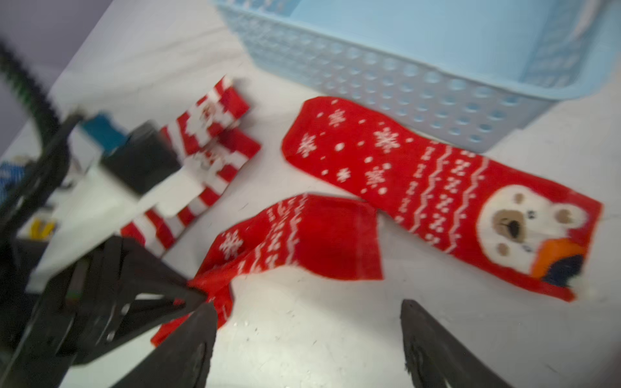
What offset, measured in the gripper's frame, separates the fingertips from the blue basket at <473, 73>? [inches] Just the number. Count right and down and forward as positive. -> +3.9, -3.5, +3.3
Side offset from my fingertips to the snowflake sock at <496, 216>? [inches] Just the number. Count right as positive. -> +5.7
The gripper must shift which way to line up with the polar bear at <520, 221>, left or right? -> right
